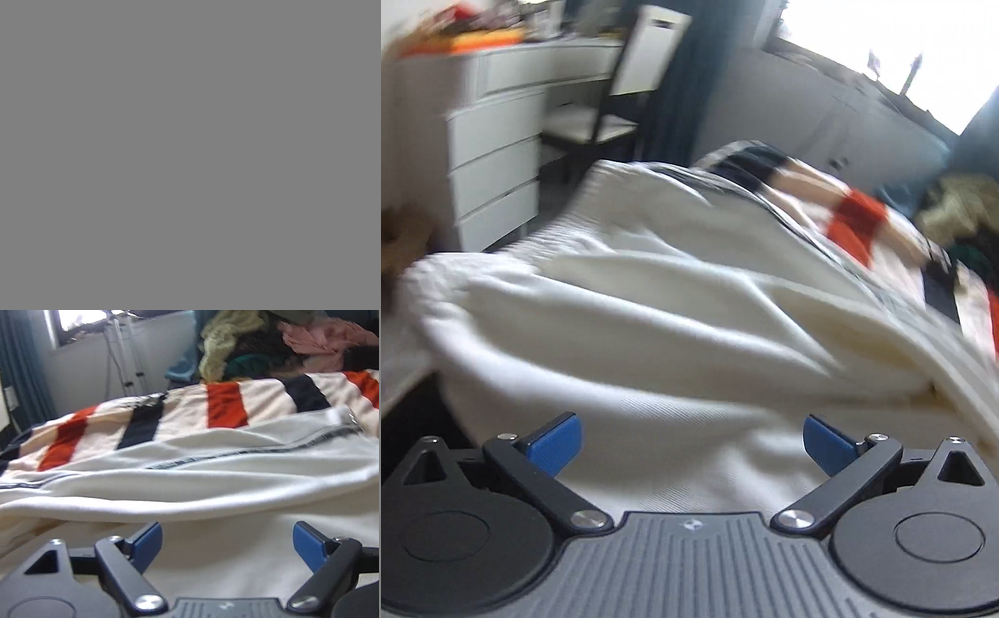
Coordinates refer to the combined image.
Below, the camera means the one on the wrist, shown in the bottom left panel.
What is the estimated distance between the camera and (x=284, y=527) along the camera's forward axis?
0.29 m

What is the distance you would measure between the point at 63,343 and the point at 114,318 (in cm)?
60.3

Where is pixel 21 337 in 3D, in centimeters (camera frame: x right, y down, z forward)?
(-131.8, -94.1, 157.6)

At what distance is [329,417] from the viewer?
1.532 ft

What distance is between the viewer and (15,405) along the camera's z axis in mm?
1740

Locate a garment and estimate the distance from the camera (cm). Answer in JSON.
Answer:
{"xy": [216, 473], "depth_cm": 37.3}

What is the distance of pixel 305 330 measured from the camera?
122.9cm

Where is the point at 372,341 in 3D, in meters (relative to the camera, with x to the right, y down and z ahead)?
(0.999, -0.707, 1.128)

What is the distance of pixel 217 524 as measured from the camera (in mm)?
313

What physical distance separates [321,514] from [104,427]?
0.58m

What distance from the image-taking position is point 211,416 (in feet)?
2.03

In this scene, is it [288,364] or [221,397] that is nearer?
[221,397]

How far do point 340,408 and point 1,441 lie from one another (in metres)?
2.36

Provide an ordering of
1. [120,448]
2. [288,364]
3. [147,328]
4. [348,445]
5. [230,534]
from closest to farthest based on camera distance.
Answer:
[230,534] < [348,445] < [120,448] < [288,364] < [147,328]

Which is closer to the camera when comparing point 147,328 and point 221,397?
point 221,397

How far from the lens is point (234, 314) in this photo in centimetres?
139.2

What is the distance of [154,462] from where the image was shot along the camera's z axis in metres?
0.48

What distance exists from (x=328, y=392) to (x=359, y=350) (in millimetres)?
724
